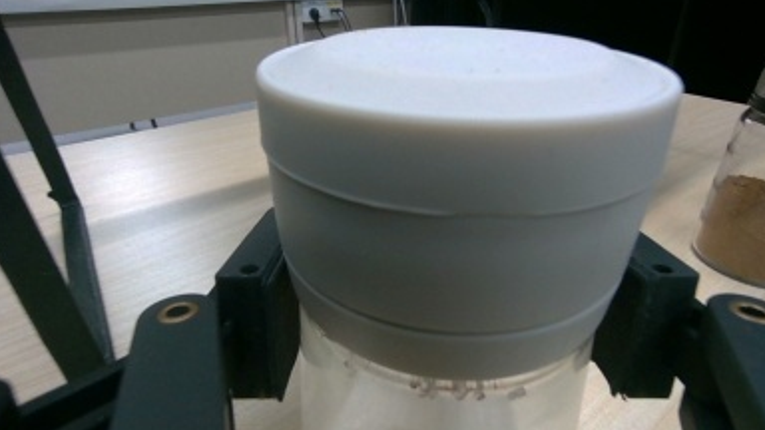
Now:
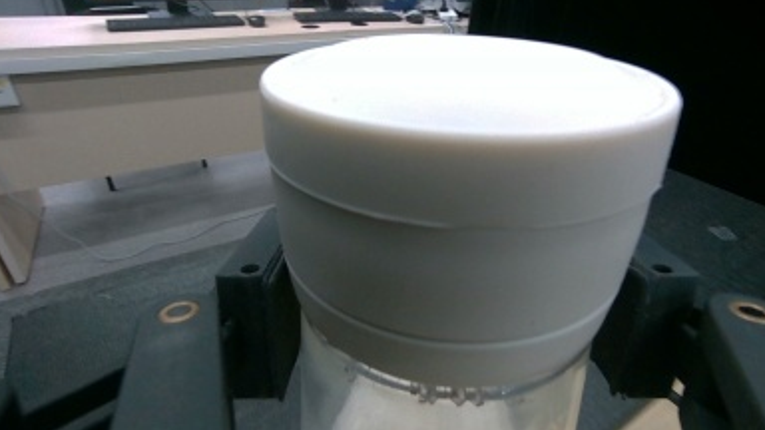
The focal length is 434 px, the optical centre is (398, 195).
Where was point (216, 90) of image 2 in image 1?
[160, 41]
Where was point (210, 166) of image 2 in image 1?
hidden
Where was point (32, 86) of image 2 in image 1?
out of view
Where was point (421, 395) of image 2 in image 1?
moved
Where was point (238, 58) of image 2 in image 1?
[180, 7]
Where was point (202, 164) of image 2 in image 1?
hidden
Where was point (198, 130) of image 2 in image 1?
[145, 85]
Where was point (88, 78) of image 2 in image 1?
[17, 26]
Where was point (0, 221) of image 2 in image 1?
out of view
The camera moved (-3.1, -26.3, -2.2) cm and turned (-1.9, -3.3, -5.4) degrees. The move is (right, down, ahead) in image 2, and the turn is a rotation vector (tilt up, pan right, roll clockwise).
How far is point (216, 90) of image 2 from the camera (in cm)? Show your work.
Match in image 1: (160, 41)
Lens distortion: small
With the camera's turn undone = (160, 41) rotated by (1.9, 3.3, 5.4) degrees = (204, 9)
Parallax in y = 9 - 90 = -81 px
Pixels from centre = 9 - 195 = -186 px
Depth = (focal length * move down - pixels from centre * move ahead) / parallax = (434 * (-26.3) - (-186) * (-2.2)) / (-81) = (-11414.2 - 409.2) / (-81) = -11823.4 / (-81) = 146.0 cm
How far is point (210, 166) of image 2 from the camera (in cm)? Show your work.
Match in image 1: hidden, so can't triangulate
Depth ~ 220.9 cm
